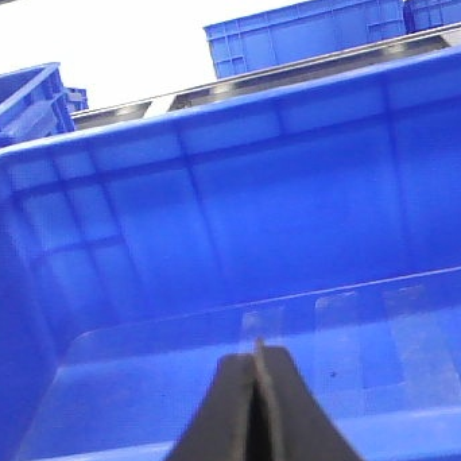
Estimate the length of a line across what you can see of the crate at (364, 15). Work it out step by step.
Actual size ≈ 37.7 cm
Edges: (211, 53), (402, 6)
Apparent size = √((402 − 211)² + (53 − 6)²) = 197 px
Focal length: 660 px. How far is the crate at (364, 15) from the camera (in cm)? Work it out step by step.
Depth = focal length × actual size ÷ apparent size = 660 × 37.7 ÷ 197 = 126.3 cm
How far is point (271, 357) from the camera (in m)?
0.110
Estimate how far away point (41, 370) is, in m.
0.461
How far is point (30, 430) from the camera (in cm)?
42.6
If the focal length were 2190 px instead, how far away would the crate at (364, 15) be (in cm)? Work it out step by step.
Depth = focal length × actual size ÷ apparent size = 2190 × 37.7 ÷ 197 = 419.1 cm
